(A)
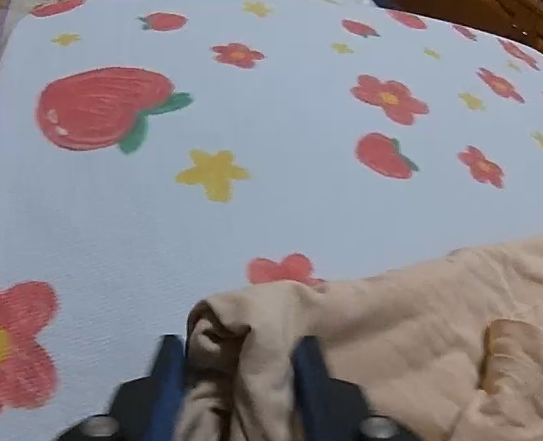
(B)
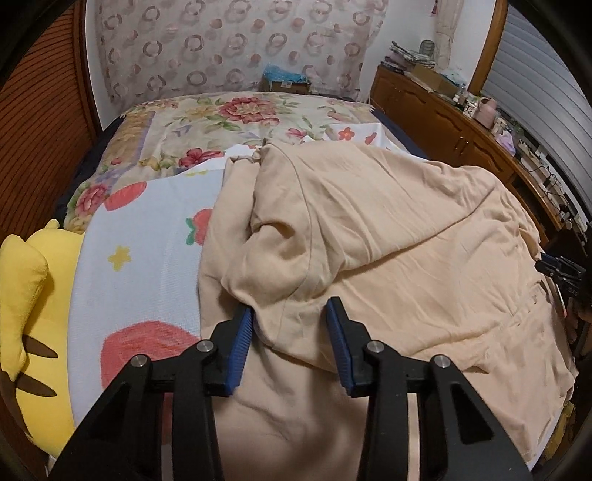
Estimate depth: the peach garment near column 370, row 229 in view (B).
13.8 centimeters
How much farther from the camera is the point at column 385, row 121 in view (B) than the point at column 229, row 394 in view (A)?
94.3 centimeters
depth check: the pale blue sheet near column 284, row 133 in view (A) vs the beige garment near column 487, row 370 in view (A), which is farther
The pale blue sheet
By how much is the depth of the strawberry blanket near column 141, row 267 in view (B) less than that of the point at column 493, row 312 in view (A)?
2.4 centimeters
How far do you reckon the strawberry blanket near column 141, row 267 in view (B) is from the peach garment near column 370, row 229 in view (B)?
15.0 centimeters
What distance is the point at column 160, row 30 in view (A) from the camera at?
24.9 centimeters
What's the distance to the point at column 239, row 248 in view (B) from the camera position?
13.3 centimeters
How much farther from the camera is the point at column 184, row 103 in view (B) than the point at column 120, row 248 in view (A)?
69.0 centimeters
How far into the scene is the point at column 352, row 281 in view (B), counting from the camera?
13.4 centimeters
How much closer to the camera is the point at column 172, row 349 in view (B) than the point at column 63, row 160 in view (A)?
5.7 centimeters
